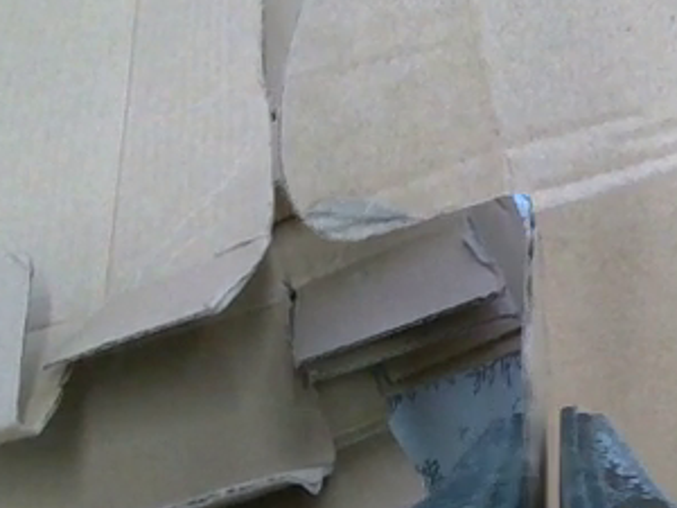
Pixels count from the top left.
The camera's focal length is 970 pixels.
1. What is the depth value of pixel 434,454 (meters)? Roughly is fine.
Roughly 0.28 meters.
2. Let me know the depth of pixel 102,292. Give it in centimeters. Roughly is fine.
Roughly 26 centimeters.
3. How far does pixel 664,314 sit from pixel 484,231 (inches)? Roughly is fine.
Roughly 5 inches.
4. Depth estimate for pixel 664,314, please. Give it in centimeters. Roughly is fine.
Roughly 17 centimeters.
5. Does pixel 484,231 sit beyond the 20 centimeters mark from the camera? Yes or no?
Yes.
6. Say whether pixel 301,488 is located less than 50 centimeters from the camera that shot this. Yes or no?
Yes.
